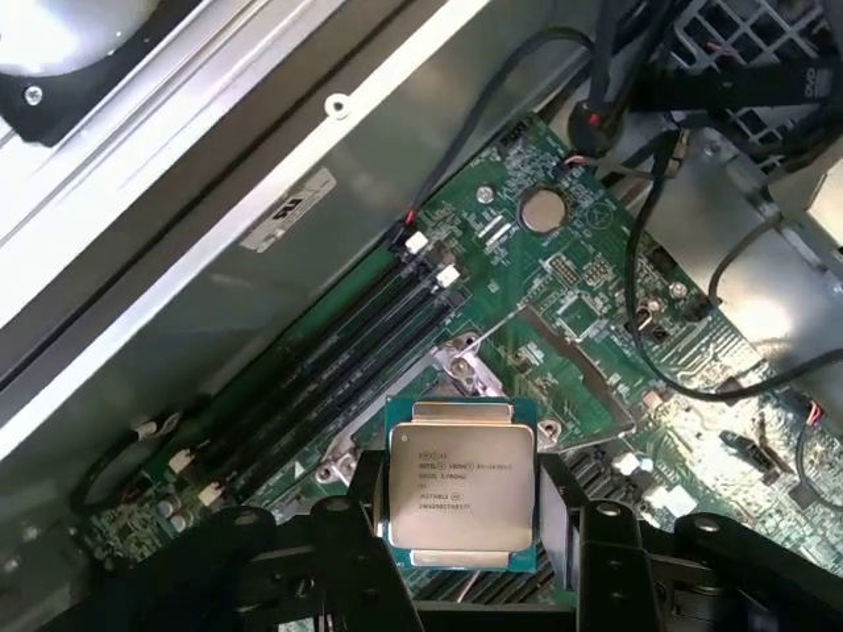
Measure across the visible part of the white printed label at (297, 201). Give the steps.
Physical size ≈ 3.0 cm
Edges: (247, 248), (330, 171)
Apparent size = √((330 − 247)² + (248 − 171)²) = 113 px
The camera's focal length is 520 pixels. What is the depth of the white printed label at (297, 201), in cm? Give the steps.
Distance = focal length × physical size / apparent size = 520 × 3.0 / 113 = 13.8 cm
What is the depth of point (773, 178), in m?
0.198
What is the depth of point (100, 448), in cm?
19.2
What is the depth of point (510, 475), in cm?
13.7
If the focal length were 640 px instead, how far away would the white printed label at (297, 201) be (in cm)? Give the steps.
Distance = focal length × physical size / apparent size = 640 × 3.0 / 113 = 17.0 cm
